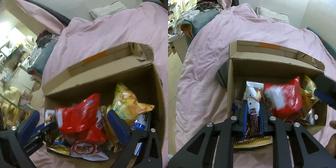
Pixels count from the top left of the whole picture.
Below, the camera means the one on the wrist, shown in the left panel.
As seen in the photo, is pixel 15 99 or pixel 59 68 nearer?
pixel 59 68

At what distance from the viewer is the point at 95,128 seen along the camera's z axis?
0.14m

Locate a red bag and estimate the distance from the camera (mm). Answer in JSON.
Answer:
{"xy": [78, 116], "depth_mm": 142}

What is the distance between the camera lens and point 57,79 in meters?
0.30

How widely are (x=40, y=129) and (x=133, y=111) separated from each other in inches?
6.79

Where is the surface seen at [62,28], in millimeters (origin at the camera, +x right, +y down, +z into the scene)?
(-235, -690, 832)

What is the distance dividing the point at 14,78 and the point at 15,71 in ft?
0.76

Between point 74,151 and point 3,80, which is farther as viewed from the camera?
point 3,80

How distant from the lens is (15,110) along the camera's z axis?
1.29 meters

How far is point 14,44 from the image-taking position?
6.493 ft

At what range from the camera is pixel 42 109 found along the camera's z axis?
40.3cm

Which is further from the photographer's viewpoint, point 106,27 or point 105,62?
point 106,27

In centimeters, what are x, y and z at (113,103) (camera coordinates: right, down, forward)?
(5.1, 3.2, 13.2)

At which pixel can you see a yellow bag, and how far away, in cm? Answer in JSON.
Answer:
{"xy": [127, 103], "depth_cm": 10.8}

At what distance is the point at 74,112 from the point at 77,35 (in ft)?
2.58

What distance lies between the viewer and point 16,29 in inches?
69.69

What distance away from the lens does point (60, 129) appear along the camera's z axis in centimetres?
14.7

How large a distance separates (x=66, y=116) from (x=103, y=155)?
119mm

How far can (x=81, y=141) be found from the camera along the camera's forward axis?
0.15m
